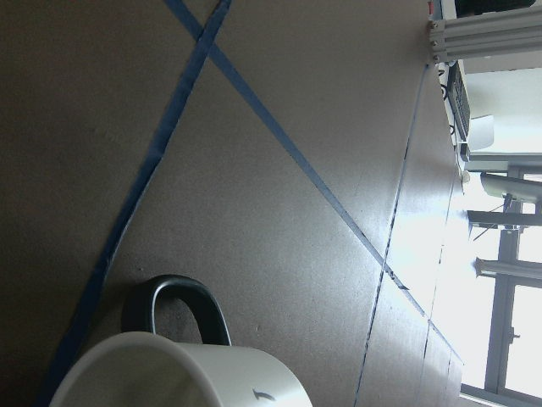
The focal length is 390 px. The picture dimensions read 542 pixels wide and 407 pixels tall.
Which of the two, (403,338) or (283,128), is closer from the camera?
(283,128)

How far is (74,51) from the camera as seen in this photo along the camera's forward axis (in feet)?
0.53

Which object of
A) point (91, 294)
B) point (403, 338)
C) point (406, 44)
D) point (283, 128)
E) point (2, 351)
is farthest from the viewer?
point (403, 338)

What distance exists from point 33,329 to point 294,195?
0.679ft

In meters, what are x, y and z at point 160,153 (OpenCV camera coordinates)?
(-0.057, -0.027, 0.201)

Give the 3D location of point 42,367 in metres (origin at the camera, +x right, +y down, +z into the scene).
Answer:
(-0.092, 0.065, 0.158)

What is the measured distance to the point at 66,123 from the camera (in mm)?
160

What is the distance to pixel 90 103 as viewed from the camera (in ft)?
0.55

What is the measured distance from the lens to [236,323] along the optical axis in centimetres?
26.6

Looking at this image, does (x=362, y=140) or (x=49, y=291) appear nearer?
(x=49, y=291)

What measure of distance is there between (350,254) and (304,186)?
0.13m

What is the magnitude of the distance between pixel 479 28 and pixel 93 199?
628 mm

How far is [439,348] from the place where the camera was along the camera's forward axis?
0.97 metres

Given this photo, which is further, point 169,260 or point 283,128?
point 283,128

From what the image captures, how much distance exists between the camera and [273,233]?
0.971ft

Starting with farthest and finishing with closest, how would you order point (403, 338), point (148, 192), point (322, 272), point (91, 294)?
1. point (403, 338)
2. point (322, 272)
3. point (148, 192)
4. point (91, 294)

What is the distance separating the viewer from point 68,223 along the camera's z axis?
0.16 meters

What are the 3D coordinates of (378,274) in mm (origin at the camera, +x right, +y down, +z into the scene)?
(140, 90, 516)

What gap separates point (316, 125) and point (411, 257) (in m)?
0.40

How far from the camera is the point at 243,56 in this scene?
253 millimetres

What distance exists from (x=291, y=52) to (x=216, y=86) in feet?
0.31

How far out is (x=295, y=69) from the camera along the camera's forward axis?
307 millimetres

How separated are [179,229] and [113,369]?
81 millimetres
